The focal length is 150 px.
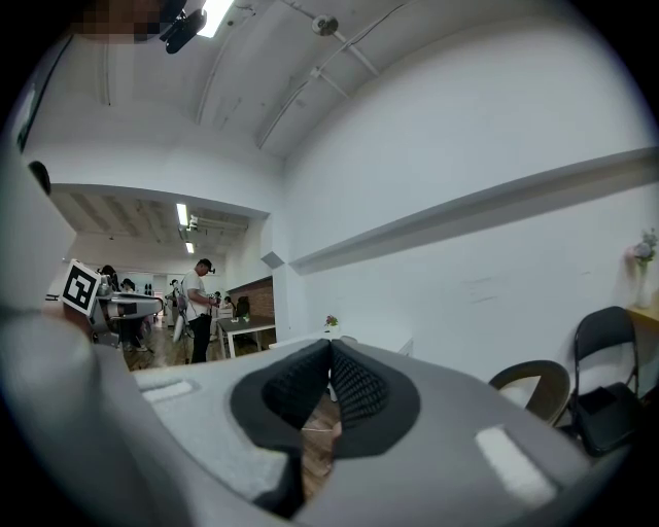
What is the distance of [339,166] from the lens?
128.3 centimetres

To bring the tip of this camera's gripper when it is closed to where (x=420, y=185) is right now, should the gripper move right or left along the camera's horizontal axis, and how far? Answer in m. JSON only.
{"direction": "right", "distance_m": 0.531}

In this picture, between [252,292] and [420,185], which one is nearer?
[420,185]

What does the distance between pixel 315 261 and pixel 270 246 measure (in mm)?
595

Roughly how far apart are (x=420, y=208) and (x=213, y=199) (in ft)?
6.41

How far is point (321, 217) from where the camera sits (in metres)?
1.41

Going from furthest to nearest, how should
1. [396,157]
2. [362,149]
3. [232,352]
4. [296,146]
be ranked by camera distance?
[296,146] → [232,352] → [362,149] → [396,157]

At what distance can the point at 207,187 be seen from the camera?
4.553ft

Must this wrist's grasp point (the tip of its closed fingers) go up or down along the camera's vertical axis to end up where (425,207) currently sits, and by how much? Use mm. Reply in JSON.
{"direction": "up", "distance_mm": 354}

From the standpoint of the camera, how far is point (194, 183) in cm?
128.9

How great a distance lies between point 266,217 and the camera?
198.8 cm

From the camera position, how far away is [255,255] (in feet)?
9.73

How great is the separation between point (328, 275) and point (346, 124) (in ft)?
5.08

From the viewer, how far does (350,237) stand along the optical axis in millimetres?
1142

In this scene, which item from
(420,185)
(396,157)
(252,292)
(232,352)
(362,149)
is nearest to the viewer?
(420,185)

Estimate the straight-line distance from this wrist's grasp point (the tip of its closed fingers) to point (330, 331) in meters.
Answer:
1.34

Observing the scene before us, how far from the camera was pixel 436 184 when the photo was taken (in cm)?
70.6

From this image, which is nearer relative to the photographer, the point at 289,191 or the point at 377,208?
the point at 377,208

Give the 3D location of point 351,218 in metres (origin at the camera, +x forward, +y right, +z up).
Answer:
(1.144, 0.164, 0.326)

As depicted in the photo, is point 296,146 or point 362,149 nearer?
point 362,149

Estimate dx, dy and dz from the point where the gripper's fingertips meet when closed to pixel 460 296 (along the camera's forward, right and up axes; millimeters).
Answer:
(618, 755, -148)

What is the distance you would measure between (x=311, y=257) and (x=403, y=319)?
1059mm

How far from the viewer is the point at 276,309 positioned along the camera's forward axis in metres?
1.94

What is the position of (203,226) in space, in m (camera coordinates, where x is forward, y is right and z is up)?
(3.262, -3.215, 0.887)

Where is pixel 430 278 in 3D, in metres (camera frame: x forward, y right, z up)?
(0.863, 0.626, -0.103)

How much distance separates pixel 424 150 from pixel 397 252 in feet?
2.26

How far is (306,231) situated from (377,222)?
817 millimetres
